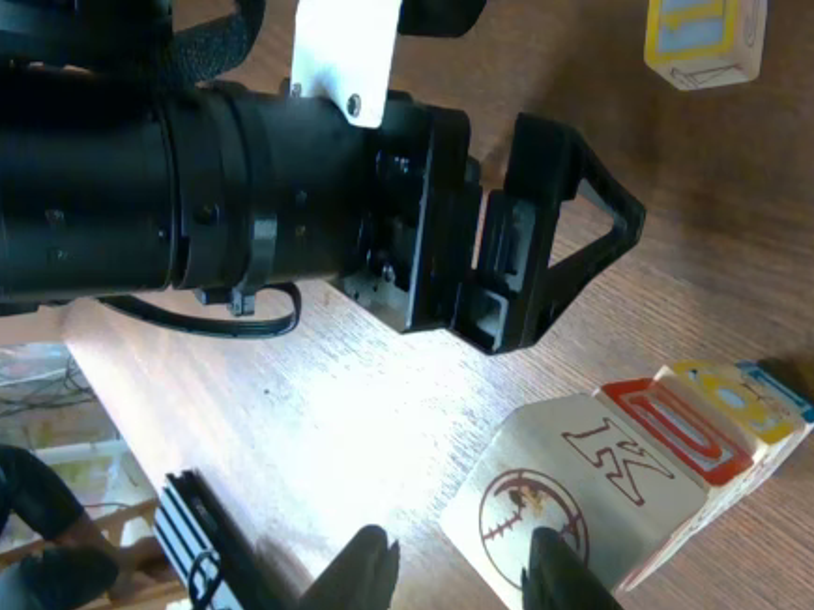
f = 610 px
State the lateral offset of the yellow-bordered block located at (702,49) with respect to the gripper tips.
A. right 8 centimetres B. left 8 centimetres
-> A.
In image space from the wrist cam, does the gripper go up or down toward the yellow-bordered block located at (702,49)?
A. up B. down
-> A.
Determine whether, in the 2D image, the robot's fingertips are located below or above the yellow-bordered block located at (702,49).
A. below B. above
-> A.
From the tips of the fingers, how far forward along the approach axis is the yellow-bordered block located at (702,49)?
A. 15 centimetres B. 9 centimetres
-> A.
